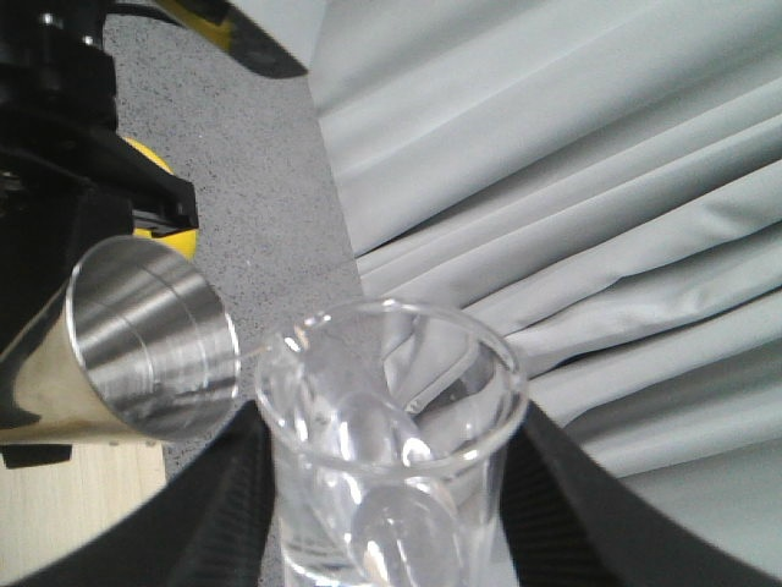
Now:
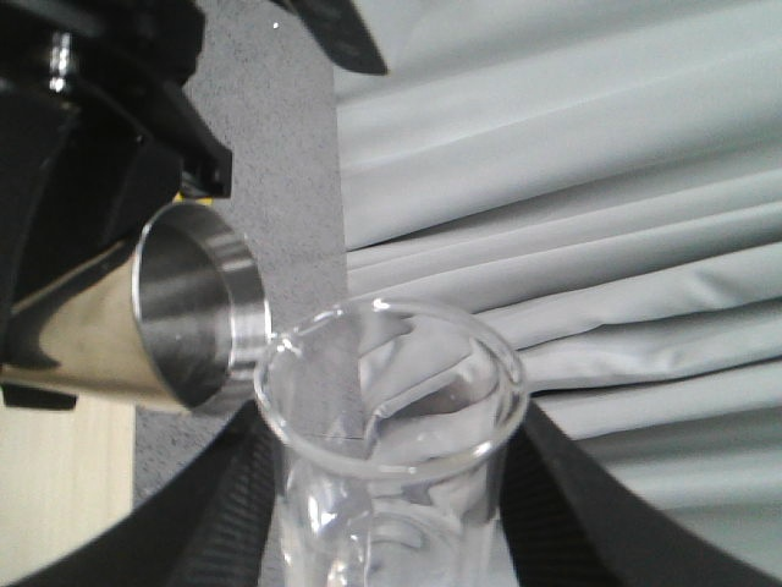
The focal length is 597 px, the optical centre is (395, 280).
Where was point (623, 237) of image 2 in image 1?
[625, 186]
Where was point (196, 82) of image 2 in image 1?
[169, 126]
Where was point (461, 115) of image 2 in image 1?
[441, 99]
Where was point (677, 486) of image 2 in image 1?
[728, 425]
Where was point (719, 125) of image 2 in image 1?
[701, 51]
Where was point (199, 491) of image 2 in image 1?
on the gripper
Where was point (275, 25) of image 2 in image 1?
hidden
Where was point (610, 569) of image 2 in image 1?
on the gripper
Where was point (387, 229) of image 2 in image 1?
[391, 227]
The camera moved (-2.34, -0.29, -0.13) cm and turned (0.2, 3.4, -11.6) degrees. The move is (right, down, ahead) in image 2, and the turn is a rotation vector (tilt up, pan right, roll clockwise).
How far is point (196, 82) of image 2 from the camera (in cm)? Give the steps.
Match in image 1: (169, 126)
Lens distortion: small
With the camera's turn undone = (169, 126) rotated by (-0.2, -3.4, 11.6) degrees = (165, 78)
Parallax in x = 165 - 196 = -31 px
Pixels from centre = 165 - 395 = -230 px
Depth = (focal length * move right - pixels from centre * move ahead) / parallax = (597 * (-2.34) - (-230) * (-0.13)) / (-31) = (-1396.98 - 29.9) / (-31) = -1426.88 / (-31) = 46.0 cm
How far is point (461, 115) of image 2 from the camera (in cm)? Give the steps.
Match in image 1: (441, 99)
Lens distortion: small
With the camera's turn undone = (441, 99) rotated by (-0.2, -3.4, 11.6) degrees = (441, 111)
Parallax in x = 441 - 461 = -20 px
Pixels from centre = 441 - 395 = 46 px
Depth = (focal length * move right - pixels from centre * move ahead) / parallax = (597 * (-2.34) - 46 * (-0.13)) / (-20) = (-1396.98 - (-5.98)) / (-20) = -1391 / (-20) = 69.5 cm
